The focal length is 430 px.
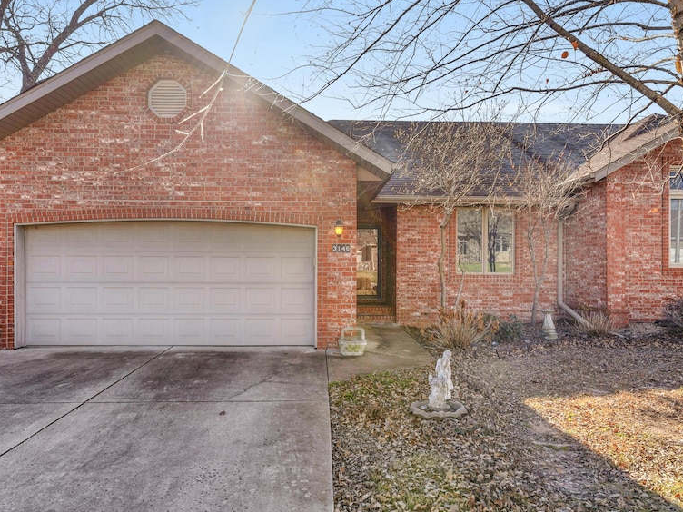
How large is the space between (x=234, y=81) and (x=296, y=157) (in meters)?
1.67

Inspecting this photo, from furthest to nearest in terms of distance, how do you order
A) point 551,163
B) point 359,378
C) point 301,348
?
point 551,163, point 301,348, point 359,378

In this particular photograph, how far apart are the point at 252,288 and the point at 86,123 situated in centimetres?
407

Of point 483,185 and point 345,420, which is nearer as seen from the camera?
point 345,420

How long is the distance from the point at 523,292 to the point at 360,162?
6.11m

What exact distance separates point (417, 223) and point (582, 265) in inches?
163

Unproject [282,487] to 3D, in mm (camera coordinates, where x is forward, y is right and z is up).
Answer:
(3452, -470, -1818)

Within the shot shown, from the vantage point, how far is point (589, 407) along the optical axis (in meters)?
5.48

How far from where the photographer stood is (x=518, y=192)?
10.3 meters

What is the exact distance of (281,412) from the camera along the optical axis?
4920 mm

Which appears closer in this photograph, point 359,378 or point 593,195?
point 359,378

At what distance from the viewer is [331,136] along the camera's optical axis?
714 cm

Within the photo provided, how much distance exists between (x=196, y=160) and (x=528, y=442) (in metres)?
6.52

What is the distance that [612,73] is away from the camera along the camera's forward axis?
4442 mm

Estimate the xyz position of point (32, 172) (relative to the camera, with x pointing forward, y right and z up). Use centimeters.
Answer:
(747, -540, 147)

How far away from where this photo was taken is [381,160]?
283 inches

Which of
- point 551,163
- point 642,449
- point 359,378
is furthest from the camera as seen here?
point 551,163

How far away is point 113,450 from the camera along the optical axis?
402cm

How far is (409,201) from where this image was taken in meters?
10.3

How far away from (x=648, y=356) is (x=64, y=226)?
35.7 feet

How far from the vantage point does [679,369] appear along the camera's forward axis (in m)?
7.06

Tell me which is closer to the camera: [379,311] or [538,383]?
[538,383]

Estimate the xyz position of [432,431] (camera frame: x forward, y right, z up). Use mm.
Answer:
(4514, 940, -1809)
